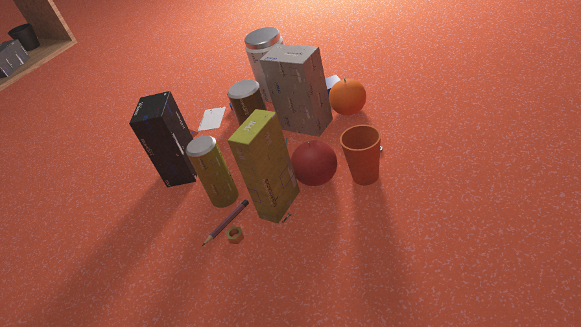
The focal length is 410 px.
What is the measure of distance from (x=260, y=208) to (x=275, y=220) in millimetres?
31

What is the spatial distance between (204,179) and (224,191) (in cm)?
4.3

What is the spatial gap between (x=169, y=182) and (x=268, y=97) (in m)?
0.307

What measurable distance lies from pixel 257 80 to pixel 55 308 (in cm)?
59.7

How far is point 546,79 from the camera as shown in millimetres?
824

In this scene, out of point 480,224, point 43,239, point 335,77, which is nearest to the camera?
point 480,224

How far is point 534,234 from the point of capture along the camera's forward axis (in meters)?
0.580

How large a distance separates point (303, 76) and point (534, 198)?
0.426 m

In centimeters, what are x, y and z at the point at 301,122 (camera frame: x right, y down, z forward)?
(2.3, -8.3, 84.9)

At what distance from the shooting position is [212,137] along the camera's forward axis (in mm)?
697

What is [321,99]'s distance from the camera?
0.824 metres

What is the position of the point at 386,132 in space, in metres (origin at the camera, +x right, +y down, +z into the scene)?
(0.188, -0.061, 0.814)

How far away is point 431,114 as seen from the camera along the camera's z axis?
82.4 cm

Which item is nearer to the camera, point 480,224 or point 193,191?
point 480,224

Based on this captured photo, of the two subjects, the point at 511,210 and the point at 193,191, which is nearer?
the point at 511,210

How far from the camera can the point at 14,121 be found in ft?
4.035

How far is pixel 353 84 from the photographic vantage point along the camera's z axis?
33.12 inches

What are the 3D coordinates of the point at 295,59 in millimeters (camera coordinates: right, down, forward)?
(9, -191, 758)

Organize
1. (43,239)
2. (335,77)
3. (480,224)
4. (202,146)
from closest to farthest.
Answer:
(480,224)
(202,146)
(43,239)
(335,77)

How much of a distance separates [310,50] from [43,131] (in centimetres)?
82.1

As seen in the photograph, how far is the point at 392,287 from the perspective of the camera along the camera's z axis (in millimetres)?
569

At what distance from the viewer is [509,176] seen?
66.5 centimetres

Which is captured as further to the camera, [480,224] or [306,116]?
[306,116]
